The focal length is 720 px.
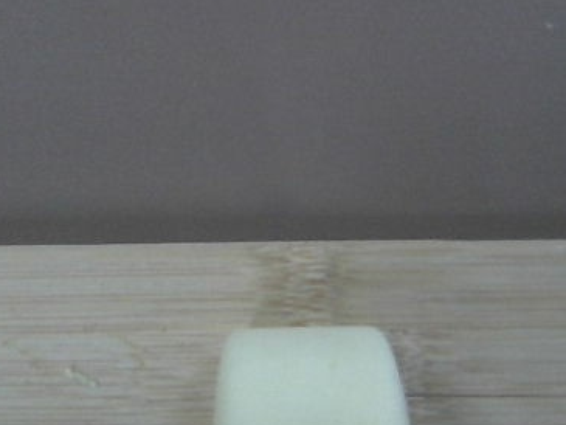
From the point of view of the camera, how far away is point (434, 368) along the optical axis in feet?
0.54

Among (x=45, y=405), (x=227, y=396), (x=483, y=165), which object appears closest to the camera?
(x=227, y=396)

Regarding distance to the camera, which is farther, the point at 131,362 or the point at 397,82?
the point at 397,82

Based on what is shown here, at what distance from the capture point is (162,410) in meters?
0.17

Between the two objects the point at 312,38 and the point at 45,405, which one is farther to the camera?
the point at 312,38

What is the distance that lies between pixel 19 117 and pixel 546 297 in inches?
5.36

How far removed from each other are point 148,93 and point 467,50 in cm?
8.3

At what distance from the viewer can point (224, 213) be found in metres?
0.18

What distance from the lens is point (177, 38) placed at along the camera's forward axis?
0.18 m

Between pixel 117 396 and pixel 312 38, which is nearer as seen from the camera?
pixel 117 396

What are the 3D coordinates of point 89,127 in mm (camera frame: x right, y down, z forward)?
(-50, -22, 184)

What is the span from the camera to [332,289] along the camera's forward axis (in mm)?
166

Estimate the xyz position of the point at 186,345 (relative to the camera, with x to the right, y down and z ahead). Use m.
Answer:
(-0.022, 0.030, 0.165)

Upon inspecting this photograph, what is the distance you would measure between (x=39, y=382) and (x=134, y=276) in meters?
0.03

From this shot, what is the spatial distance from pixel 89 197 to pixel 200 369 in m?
0.05

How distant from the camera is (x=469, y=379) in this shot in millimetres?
166

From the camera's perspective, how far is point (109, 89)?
184 mm

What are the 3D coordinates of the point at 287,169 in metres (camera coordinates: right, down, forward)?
(0.001, -0.011, 0.184)

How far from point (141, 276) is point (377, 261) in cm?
5.4

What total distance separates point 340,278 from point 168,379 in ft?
0.15

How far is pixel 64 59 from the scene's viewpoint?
184mm

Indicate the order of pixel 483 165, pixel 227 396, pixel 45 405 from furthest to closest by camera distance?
pixel 483 165
pixel 45 405
pixel 227 396

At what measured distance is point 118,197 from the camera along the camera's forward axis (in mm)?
183
